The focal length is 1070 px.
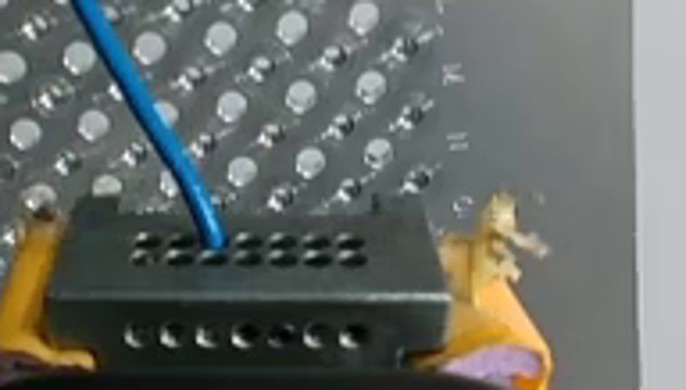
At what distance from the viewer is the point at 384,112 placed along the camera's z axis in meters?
0.306

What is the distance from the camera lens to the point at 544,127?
31.1cm

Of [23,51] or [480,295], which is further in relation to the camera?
[23,51]

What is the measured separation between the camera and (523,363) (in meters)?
0.121

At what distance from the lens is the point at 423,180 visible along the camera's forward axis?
12.45 inches

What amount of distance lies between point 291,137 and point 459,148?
48mm

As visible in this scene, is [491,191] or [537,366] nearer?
[537,366]

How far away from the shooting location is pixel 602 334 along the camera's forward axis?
337mm

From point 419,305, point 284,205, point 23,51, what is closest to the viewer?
point 419,305

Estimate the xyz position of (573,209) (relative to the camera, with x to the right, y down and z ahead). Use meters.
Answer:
(0.067, 0.004, 0.321)

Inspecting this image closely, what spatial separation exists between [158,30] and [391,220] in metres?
0.180

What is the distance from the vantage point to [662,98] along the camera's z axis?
31.5cm

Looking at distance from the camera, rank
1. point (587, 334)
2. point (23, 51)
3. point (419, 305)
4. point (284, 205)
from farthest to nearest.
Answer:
point (587, 334) → point (284, 205) → point (23, 51) → point (419, 305)

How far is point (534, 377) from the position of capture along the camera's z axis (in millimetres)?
122

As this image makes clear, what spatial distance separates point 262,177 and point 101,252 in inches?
7.45

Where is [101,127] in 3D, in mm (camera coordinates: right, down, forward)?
(-69, -20, 303)

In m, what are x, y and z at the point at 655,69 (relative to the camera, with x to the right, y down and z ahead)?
(0.087, -0.035, 0.312)

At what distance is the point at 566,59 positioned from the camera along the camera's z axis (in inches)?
11.98

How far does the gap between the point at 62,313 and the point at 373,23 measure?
0.640 ft

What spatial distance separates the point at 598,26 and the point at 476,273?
18.8 cm

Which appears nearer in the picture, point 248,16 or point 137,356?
point 137,356

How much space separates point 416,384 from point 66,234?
56 mm

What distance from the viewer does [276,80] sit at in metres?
0.301
